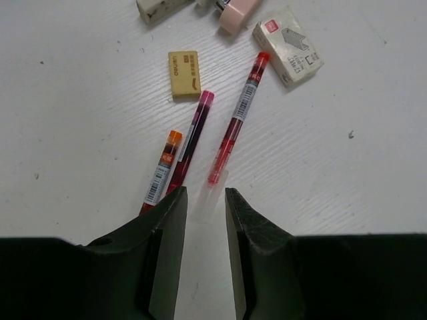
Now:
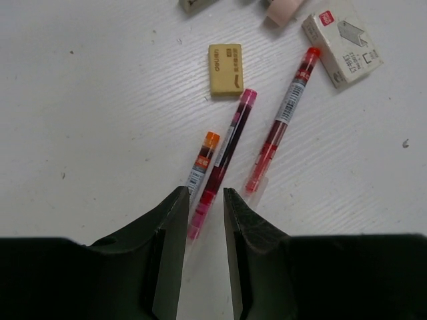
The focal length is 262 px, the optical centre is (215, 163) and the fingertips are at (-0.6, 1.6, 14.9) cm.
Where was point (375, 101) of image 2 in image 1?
[322, 98]
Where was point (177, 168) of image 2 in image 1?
[144, 165]
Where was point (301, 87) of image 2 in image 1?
[254, 87]
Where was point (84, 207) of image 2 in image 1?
[58, 205]
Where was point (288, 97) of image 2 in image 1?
[242, 96]
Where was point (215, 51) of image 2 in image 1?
[174, 58]
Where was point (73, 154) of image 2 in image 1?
[46, 156]
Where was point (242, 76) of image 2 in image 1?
[199, 79]
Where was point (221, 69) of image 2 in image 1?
[180, 74]
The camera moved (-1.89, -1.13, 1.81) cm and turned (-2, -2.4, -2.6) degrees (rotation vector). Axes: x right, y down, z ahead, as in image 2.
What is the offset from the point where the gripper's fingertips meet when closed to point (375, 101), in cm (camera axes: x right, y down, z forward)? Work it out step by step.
Same point in image 1: (322, 98)
Lens distortion: small
Corrected for the turn = (322, 98) rotated by (2, 2.4, 2.6) degrees = (339, 92)
Parallax in x = 339 − 375 = -36 px
Pixels from centre = 339 − 215 = 124 px
Depth = (focal length × move right − pixels from centre × move ahead) ÷ parallax = (262 × (-1.89) − 124 × 1.81) ÷ (-36) = (-495.18 − 224.44) ÷ (-36) = -719.62 ÷ (-36) = 20.0 cm
Right of the camera ≈ 12.4 cm
Down from the camera ≈ -4.8 cm
From the fingertips = (right, down, depth) − fingertips = (12.4, -4.8, 20.0) − (-0.6, 1.6, 14.9) = (13.0, -6.4, 5.1) cm
Would closing now pinch that exact spot? no
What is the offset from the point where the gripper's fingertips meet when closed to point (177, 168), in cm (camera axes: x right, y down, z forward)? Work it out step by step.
Same point in image 1: (144, 165)
Lens distortion: small
Corrected for the turn = (144, 165) rotated by (2, 2.4, 2.6) degrees = (156, 153)
Parallax in x = 156 − 177 = -21 px
Pixels from centre = 156 − 215 = -59 px
Depth = (focal length × move right − pixels from centre × move ahead) ÷ parallax = (262 × (-1.89) − (-59) × 1.81) ÷ (-21) = (-495.18 − (-106.79)) ÷ (-21) = -388.39 ÷ (-21) = 18.5 cm
Right of the camera = (x − centre x) × depth ÷ focal length = (177 − 215) × 18.5 ÷ 262 = -2.7 cm
Down from the camera = (y − centre y) × depth ÷ focal length = (168 − 163) × 18.5 ÷ 262 = 0.4 cm
From the fingertips = (right, down, depth) − fingertips = (-2.7, 0.4, 18.5) − (-0.6, 1.6, 14.9) = (-2.1, -1.2, 3.6) cm
Would closing now pinch that exact spot? no
